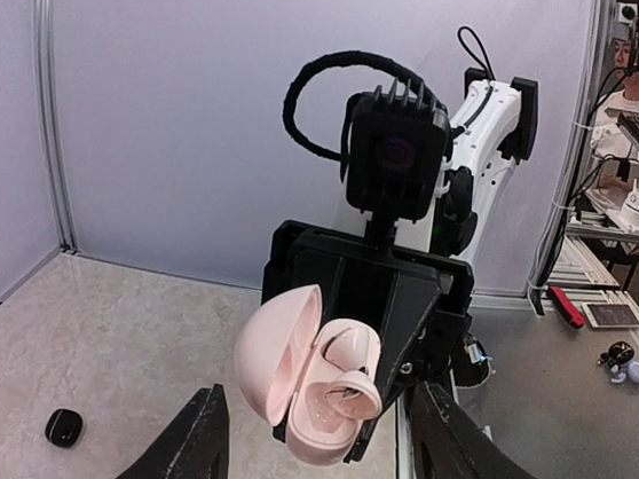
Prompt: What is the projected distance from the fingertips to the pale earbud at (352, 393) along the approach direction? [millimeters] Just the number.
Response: 11

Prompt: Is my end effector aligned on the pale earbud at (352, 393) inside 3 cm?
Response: yep

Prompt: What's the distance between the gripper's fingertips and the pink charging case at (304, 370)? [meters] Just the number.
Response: 0.019

